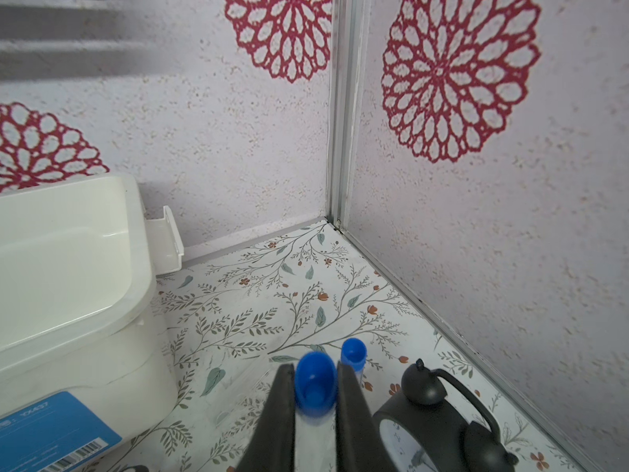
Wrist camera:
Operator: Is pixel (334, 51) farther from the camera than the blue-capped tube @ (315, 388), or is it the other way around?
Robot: Pixel (334, 51)
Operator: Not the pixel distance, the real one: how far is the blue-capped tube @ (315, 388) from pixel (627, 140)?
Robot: Approx. 304 millimetres
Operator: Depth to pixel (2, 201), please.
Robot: Approx. 276 millimetres
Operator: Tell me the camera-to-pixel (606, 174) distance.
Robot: Approx. 224 millimetres
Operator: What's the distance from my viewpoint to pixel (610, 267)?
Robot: Approx. 239 millimetres
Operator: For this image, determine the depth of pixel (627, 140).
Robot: Approx. 208 millimetres
